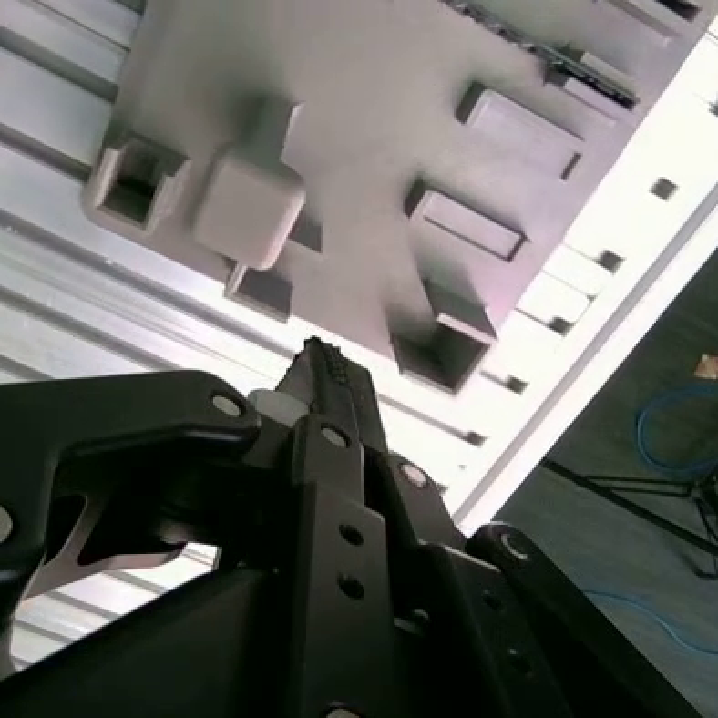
How long is the grey slot block at (489, 113) in actual size?
5.9 centimeters, roughly.
